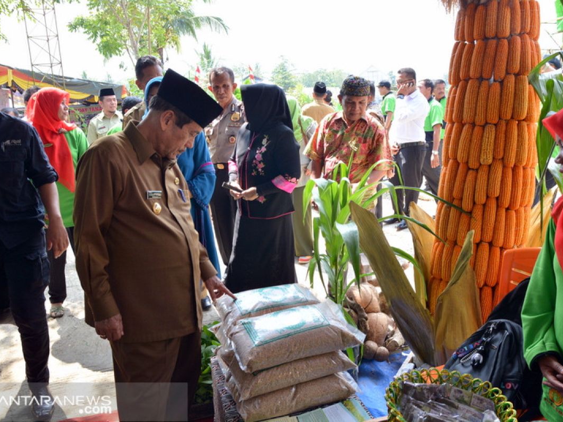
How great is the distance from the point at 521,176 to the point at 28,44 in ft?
51.8

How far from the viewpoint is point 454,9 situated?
7.43ft

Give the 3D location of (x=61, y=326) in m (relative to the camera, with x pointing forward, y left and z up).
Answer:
(3.55, 1.78, -0.94)

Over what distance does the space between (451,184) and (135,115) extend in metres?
2.05

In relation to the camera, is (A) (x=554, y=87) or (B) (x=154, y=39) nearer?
(A) (x=554, y=87)

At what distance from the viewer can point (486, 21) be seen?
2134mm

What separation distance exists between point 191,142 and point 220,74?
206 cm

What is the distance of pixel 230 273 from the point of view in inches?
128

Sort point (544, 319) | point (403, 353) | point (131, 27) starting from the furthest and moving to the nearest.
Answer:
point (131, 27)
point (403, 353)
point (544, 319)

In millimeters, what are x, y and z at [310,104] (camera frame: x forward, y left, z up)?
(6033, -401, 1477)

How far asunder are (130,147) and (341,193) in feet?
3.76

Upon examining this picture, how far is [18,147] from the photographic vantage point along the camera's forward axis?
2.25 m

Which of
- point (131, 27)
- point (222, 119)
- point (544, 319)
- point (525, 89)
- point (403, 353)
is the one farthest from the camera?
point (131, 27)

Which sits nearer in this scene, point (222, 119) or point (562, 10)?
point (562, 10)

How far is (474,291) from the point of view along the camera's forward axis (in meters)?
2.21

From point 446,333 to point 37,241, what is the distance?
85.8 inches

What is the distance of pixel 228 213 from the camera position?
3.96 metres

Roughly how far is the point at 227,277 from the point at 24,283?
4.62 ft

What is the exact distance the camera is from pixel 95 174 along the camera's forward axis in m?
1.47

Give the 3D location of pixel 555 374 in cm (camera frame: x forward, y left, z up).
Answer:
(145, -91, -55)

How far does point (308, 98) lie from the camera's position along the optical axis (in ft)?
64.4

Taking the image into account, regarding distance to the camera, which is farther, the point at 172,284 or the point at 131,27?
the point at 131,27

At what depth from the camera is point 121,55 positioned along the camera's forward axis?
16.0 metres
